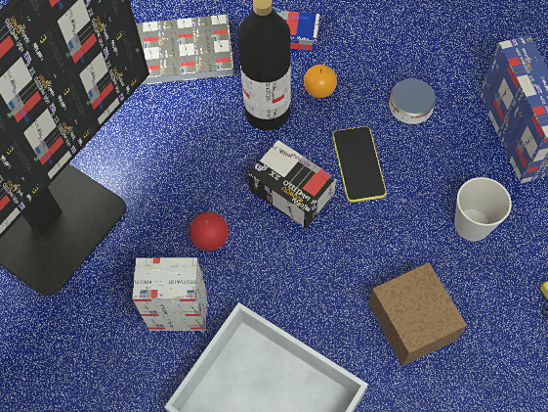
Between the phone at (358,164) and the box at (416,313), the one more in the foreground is the box.
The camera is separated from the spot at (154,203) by 1.41 meters.
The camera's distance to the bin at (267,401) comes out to 1.25 meters.
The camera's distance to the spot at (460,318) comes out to 1.22 meters.
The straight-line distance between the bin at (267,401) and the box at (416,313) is 0.28 meters.
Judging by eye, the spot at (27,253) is 1.36 meters from the camera.
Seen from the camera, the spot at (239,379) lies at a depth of 1.27 meters.
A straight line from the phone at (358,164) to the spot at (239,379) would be 0.45 meters long.
